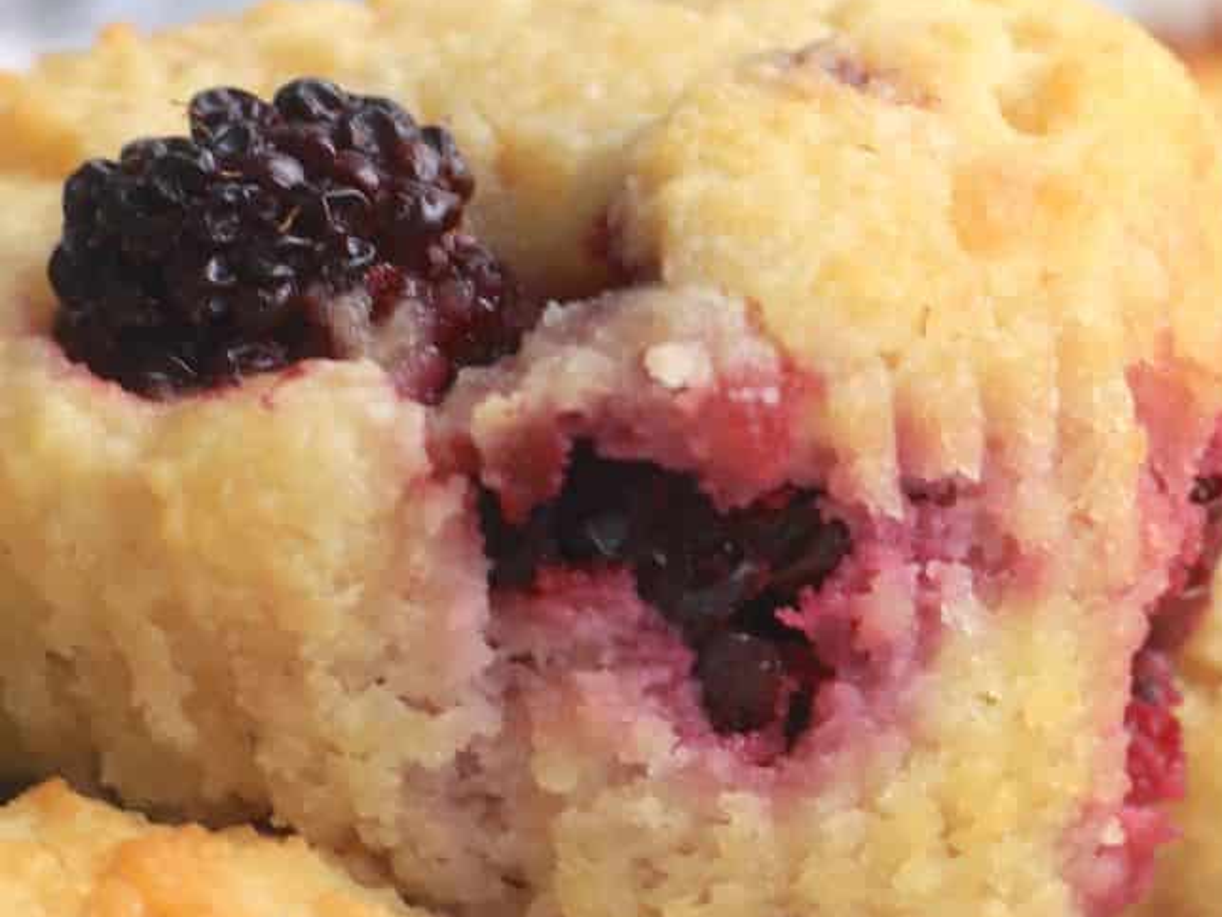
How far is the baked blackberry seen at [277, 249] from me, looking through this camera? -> 29.9 centimeters
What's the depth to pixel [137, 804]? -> 30.3 centimeters
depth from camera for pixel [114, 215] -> 29.9 centimeters
